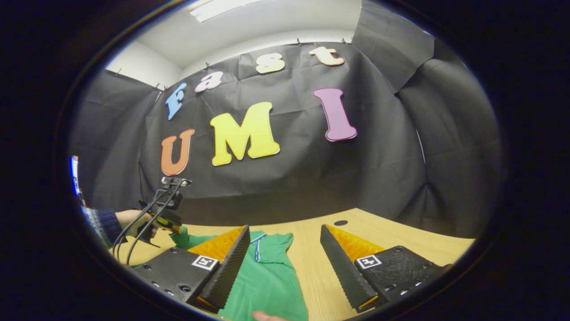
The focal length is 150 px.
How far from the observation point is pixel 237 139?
2.204ft

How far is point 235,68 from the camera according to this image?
0.810 metres

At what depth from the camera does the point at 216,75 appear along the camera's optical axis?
0.824 m

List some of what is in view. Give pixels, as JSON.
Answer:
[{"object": "shirt", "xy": [266, 277]}]

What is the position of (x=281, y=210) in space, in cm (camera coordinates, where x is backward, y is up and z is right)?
(-60.7, -25.3, -1.5)

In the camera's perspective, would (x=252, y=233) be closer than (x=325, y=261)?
No

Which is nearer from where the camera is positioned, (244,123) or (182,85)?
(244,123)

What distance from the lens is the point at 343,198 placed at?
0.599 metres

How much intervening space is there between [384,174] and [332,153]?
0.913 feet

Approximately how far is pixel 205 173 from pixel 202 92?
0.673 m

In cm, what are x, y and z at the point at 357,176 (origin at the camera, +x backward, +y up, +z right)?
(-58.4, -7.9, 32.3)

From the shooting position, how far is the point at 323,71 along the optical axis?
27.10 inches

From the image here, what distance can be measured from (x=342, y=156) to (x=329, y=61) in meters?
0.711

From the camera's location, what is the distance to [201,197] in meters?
0.614

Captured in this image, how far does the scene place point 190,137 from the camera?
713 mm

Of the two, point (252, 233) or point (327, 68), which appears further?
point (327, 68)

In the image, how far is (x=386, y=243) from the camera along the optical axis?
23.7 cm

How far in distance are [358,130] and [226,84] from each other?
0.867 metres
